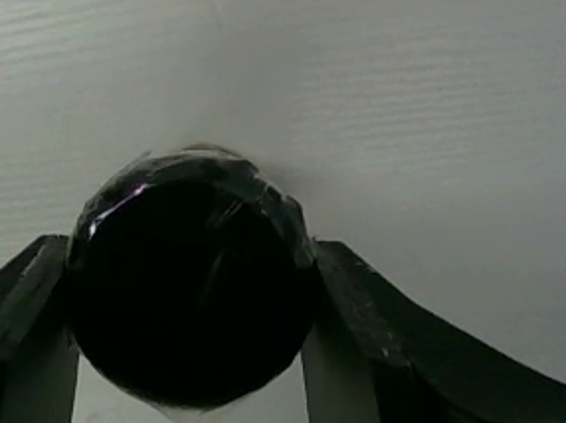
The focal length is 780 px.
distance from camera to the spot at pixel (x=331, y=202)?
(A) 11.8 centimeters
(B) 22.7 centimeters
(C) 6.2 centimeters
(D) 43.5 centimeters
(B) 22.7 centimeters
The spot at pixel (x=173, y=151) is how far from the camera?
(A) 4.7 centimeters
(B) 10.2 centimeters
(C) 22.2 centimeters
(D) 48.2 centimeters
(C) 22.2 centimeters
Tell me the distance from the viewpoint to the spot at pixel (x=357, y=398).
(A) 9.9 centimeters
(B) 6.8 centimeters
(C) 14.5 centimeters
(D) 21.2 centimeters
(A) 9.9 centimeters
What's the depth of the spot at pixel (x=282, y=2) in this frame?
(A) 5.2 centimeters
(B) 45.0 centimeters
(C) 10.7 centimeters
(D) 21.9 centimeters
(D) 21.9 centimeters
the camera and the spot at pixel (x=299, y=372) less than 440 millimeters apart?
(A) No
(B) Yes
(B) Yes
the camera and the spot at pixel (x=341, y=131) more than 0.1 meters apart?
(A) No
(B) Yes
(B) Yes
